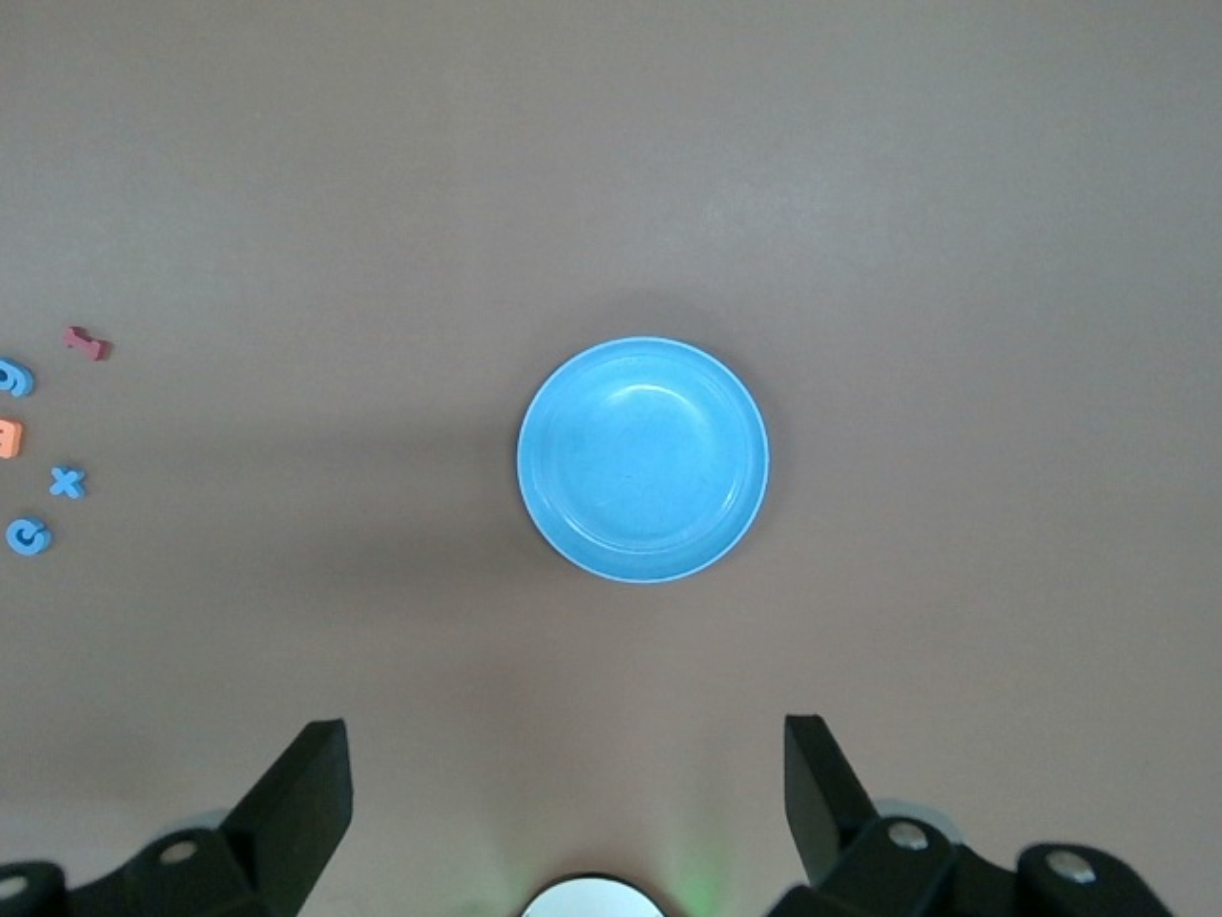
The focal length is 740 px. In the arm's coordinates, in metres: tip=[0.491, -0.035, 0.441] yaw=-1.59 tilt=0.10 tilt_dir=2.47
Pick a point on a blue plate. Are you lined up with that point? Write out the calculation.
Blue plate: at (642, 444)
Going straight down, the gripper lands at: (629, 429)
Error right in the image ≈ 0.011 m
Error up in the image ≈ -0.013 m
Image right, in the arm's axes = (cos(yaw), sin(yaw)) = (cos(-1.59), sin(-1.59)) = (-0.019, -1.000)
Image up, in the arm's axes = (-sin(yaw), cos(yaw)) = (1.000, -0.019)
Move = error right * image right + error up * image up = 0.011 * (-0.019, -1.000) + (-0.013) * (1.000, -0.019) = (-0.013, -0.011) m
Target = tip + move = (0.491, -0.035) + (-0.013, -0.011) = (0.478, -0.046) m
Distance to move = sqrt((-0.013)^2 + (-0.011)^2) = 0.017 m
Lined up (within 0.02 m)? 0.017 < 0.02, so yes
